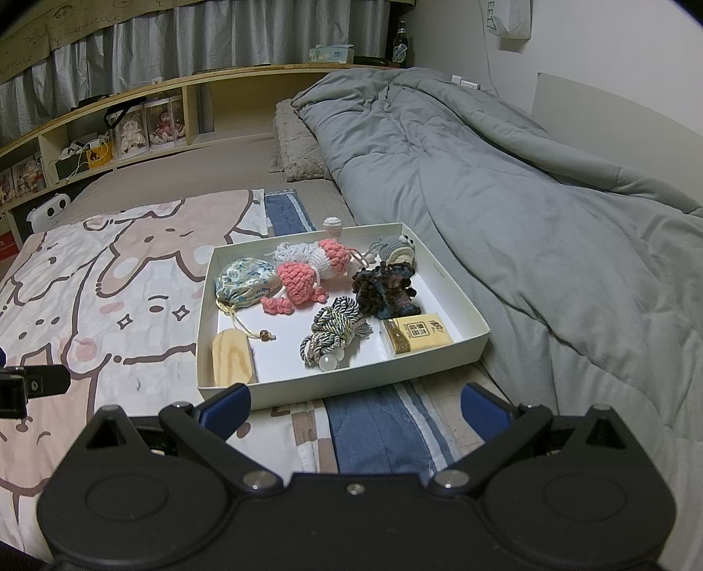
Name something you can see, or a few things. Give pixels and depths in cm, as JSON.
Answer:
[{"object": "small yellow box", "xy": [418, 336], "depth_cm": 36.5}, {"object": "grey pillow", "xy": [299, 149], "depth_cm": 86.1}, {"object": "bead", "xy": [328, 362], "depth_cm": 33.4}, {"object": "blue floral pouch", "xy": [246, 281], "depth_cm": 43.2}, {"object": "grey crochet toy", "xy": [396, 251], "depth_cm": 47.9}, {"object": "shallow white box", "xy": [481, 341], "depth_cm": 34.6}]

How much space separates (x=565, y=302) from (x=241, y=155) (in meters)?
1.078

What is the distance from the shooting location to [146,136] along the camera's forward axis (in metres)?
1.017

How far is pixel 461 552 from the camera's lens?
3.7 cm

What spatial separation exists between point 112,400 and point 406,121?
0.836 m

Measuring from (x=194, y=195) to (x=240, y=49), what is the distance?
91.1 cm

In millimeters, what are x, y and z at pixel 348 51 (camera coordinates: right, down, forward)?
(-48, -1045, 1050)

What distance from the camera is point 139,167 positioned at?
36.92 inches

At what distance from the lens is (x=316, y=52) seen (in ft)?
3.495

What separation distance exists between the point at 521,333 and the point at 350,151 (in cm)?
59.9

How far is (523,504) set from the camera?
0.044m

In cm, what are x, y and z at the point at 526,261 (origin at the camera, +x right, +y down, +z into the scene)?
(19.2, -5.0, 34.1)

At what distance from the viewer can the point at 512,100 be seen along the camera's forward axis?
83.4cm

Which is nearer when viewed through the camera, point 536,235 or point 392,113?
point 536,235

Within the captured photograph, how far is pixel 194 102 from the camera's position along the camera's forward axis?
3.448 ft

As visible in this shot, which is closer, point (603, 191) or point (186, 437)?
point (186, 437)

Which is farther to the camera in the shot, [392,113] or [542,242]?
[392,113]

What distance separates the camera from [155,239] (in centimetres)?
56.8
